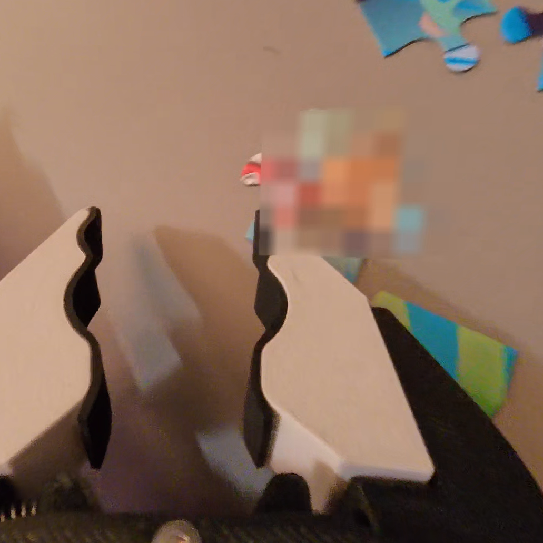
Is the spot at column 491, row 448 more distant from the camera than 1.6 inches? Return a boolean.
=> true
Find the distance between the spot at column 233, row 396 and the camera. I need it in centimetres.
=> 15.7 centimetres
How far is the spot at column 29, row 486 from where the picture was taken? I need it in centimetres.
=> 5.9 centimetres
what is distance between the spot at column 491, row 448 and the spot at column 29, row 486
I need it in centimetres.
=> 7.1 centimetres
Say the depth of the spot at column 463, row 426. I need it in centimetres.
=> 7.7 centimetres
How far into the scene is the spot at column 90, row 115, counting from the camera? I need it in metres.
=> 0.173 metres
